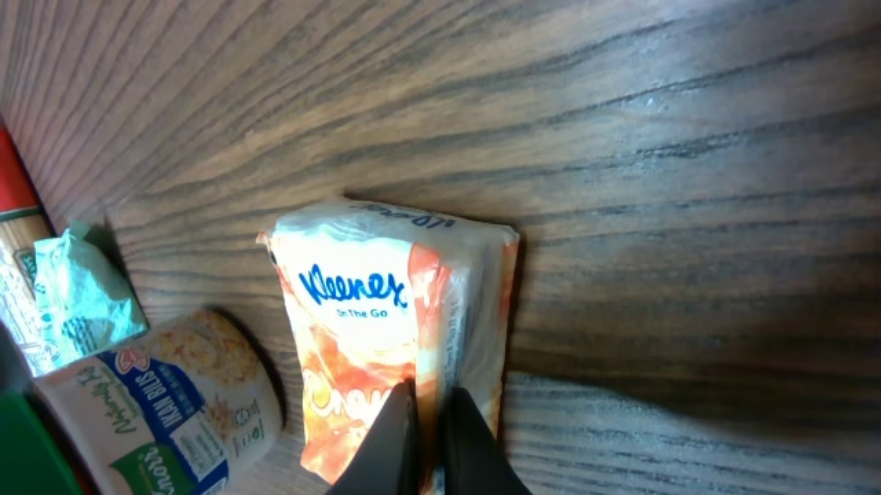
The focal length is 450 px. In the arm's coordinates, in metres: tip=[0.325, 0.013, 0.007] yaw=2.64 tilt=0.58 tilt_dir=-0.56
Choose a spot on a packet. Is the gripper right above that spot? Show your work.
Packet: pixel (395, 272)
Going straight down, the gripper lands at: (474, 368)
Gap right in the picture ≈ -0.007 m
Gap up in the picture ≈ 0.032 m
Picture right, in the arm's axes = (cos(yaw), sin(yaw)) = (cos(2.64), sin(2.64)) = (-0.877, 0.481)
Picture up, in the arm's axes = (-sin(yaw), cos(yaw)) = (-0.481, -0.877)
Move = gap right × picture right + gap up × picture up = -0.007 × (-0.877, 0.481) + 0.032 × (-0.481, -0.877) = (-0.009, -0.031) m
Target = tip + move = (0.325, 0.013) + (-0.009, -0.031) = (0.316, -0.018) m
Length of the move = √((-0.009)² + (-0.031)²) = 0.032 m
Lined up (within 0.02 m)? 0.032 ≥ 0.02, so no
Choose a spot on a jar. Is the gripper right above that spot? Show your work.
Jar: pixel (163, 404)
Going straight down, the gripper lands at: (474, 368)
Gap right in the picture ≈ -0.093 m
Gap up in the picture ≈ -0.034 m
Picture right, in the arm's axes = (cos(yaw), sin(yaw)) = (cos(2.64), sin(2.64)) = (-0.877, 0.481)
Picture up, in the arm's axes = (-sin(yaw), cos(yaw)) = (-0.481, -0.877)
Move = gap right × picture right + gap up × picture up = -0.093 × (-0.877, 0.481) + (-0.034) × (-0.481, -0.877) = (0.098, -0.015) m
Target = tip + move = (0.325, 0.013) + (0.098, -0.015) = (0.423, -0.002) m
Length of the move = √(0.098² + (-0.015)²) = 0.099 m
Lined up (within 0.02 m)? 0.099 ≥ 0.02, so no
